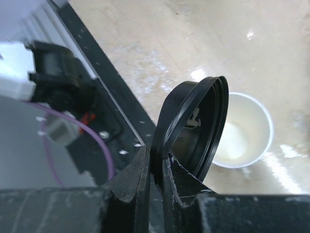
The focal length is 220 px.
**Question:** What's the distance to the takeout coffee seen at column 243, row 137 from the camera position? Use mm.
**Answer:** Roughly 349 mm from the viewpoint.

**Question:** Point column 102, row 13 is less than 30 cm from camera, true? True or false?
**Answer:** false

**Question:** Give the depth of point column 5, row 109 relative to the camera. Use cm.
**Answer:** 50.2 cm or so.

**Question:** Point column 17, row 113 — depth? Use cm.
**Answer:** Approximately 48.8 cm.

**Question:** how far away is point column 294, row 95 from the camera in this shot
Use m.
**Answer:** 0.342 m, roughly.

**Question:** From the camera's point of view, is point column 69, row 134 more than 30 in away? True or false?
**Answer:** false

